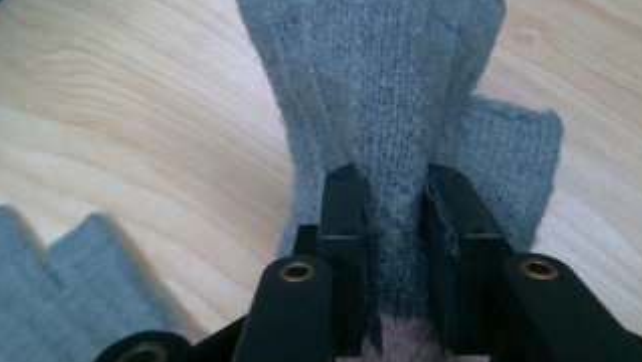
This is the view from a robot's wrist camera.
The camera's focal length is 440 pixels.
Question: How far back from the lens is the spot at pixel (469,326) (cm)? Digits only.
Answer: 7

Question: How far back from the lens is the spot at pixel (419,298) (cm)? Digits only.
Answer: 9

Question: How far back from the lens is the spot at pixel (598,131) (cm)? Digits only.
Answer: 20

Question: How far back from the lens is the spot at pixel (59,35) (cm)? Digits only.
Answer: 23

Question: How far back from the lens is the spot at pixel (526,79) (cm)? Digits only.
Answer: 21

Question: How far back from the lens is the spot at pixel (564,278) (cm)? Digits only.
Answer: 6

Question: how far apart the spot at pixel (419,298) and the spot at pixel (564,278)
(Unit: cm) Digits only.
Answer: 4

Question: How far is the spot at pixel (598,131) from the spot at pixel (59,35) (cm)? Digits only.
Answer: 27

